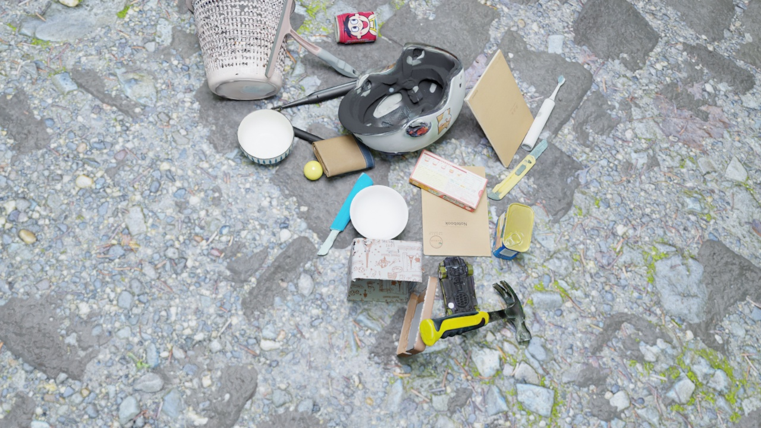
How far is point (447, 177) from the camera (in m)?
1.166
